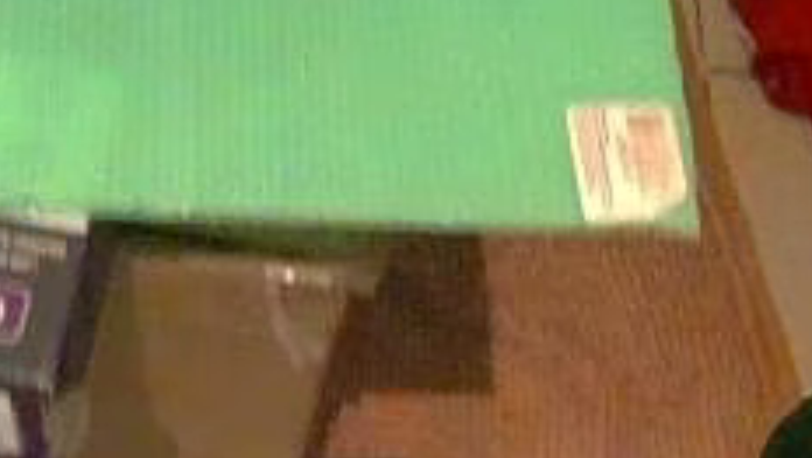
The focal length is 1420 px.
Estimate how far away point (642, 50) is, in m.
0.30
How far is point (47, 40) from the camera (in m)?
0.30
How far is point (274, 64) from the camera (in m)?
0.29
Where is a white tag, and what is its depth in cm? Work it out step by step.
Pixel: (628, 148)
Edges: (575, 169), (682, 151)
Size in pixels = √((682 − 575)² + (169 − 151)²) = 109 px
True size ≈ 2.3 cm
Depth = focal length × true size / size in pixels = 1420 × 2.3 / 109 = 30.0 cm
